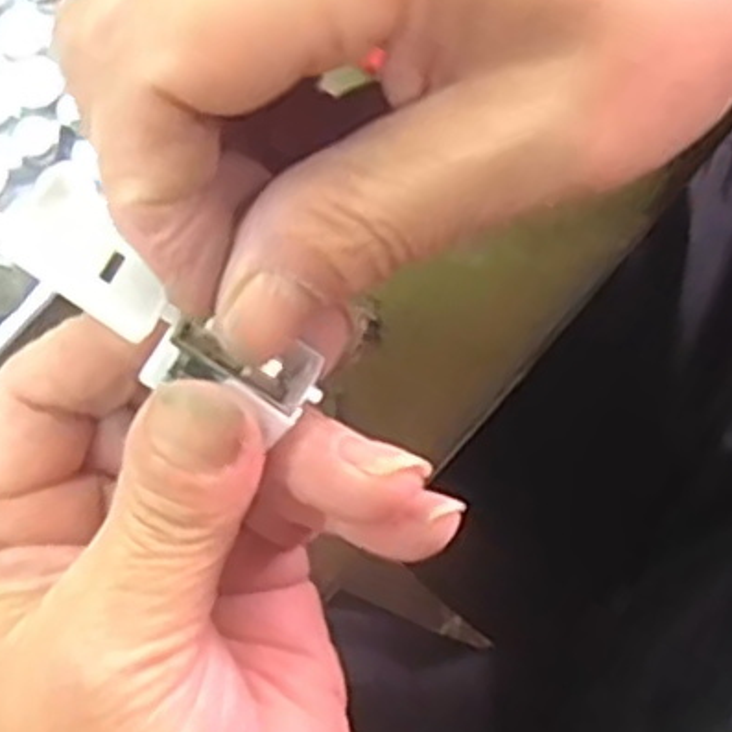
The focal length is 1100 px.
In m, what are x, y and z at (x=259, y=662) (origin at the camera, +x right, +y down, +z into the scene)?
(-0.021, 0.057, 0.209)

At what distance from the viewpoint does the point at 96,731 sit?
170mm

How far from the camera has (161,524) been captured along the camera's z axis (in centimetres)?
17.0

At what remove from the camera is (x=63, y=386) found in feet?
0.618

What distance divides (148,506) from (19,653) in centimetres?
3.7

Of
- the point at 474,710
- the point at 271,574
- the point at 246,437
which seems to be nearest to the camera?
the point at 246,437

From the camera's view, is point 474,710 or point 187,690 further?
point 474,710

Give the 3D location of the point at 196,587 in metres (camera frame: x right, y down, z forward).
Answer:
(-0.027, 0.036, 0.173)

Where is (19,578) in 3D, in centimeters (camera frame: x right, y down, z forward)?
(-6.0, 3.7, 18.4)

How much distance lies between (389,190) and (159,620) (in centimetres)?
7.6

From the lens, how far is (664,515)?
39.0 cm

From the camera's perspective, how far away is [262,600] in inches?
8.44

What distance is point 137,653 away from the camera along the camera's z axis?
0.170m

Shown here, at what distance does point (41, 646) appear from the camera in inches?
6.92

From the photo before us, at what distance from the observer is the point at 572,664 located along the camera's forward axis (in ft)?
1.249

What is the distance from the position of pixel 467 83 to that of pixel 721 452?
0.260 metres

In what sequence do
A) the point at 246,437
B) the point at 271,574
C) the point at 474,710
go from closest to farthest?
the point at 246,437 < the point at 271,574 < the point at 474,710

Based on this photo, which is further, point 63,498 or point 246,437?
point 63,498

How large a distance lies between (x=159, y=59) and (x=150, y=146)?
0.041ft

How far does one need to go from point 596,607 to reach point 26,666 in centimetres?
25.4

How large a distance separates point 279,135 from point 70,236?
3.7 centimetres

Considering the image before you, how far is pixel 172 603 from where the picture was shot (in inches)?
6.74
